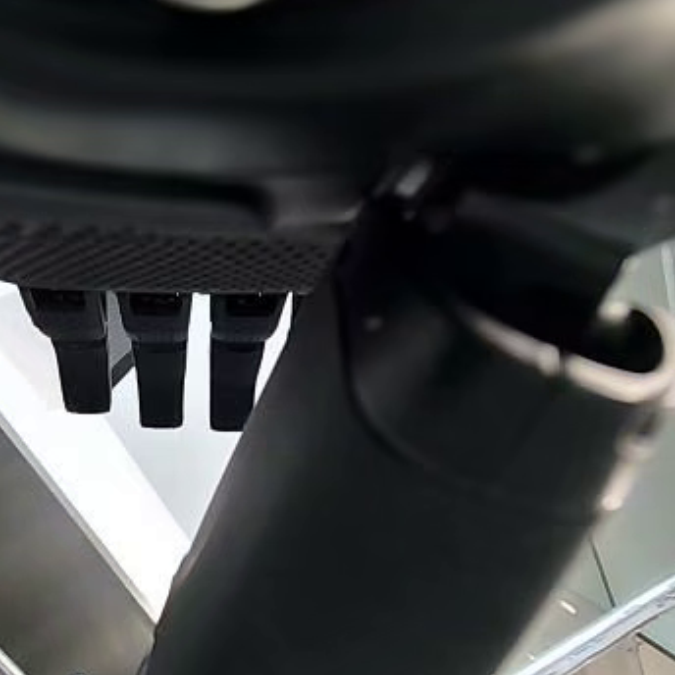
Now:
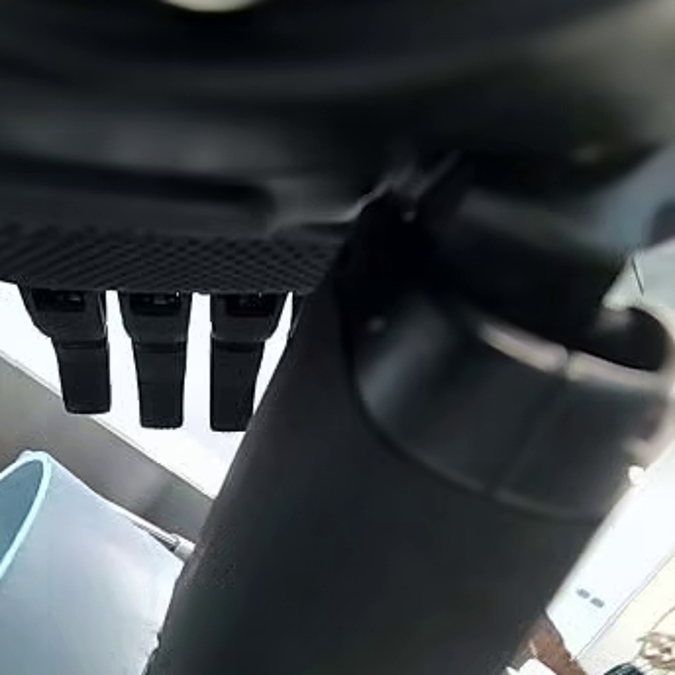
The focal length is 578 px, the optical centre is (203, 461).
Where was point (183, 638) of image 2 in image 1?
on the gripper
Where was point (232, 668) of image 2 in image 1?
on the gripper
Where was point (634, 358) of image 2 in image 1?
on the gripper
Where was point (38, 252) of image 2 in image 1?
on the gripper
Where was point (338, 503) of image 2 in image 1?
on the gripper
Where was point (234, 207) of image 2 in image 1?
on the gripper
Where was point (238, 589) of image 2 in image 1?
on the gripper
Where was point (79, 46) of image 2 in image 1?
on the gripper
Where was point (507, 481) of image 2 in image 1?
on the gripper
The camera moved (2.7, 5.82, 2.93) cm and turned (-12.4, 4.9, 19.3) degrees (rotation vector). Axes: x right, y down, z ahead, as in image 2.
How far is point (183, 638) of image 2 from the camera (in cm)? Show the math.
Same point in image 1: it moves with the camera, so can't triangulate
Depth by eye: about 7.1 cm
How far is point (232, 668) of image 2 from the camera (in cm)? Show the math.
Same point in image 1: it moves with the camera, so can't triangulate
Depth by eye: about 6.4 cm
